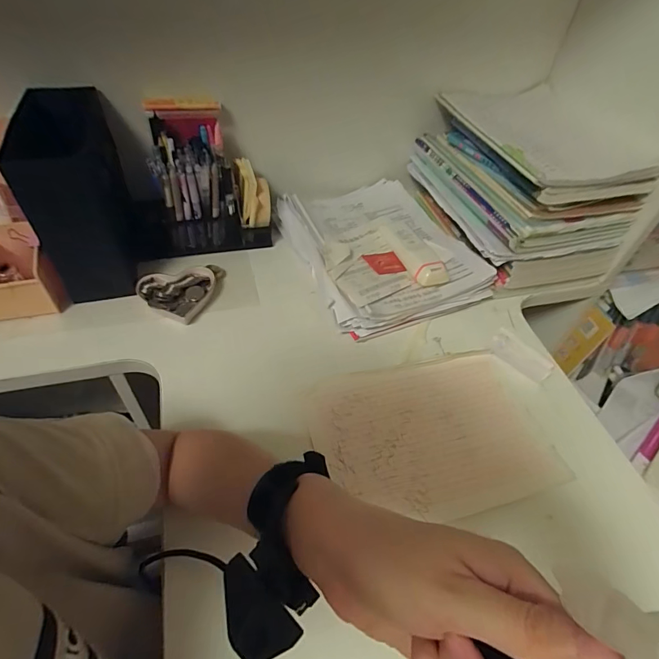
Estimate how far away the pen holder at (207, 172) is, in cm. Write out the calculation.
Endpoints: (205, 101), (205, 254)
True size ≈ 23.0 cm
Size in the image = 254 - 101 = 153 px
Focal length ≈ 410 px
Depth = focal length · true size / size in the image = 410 · 23.0 / 153 = 61.6 cm
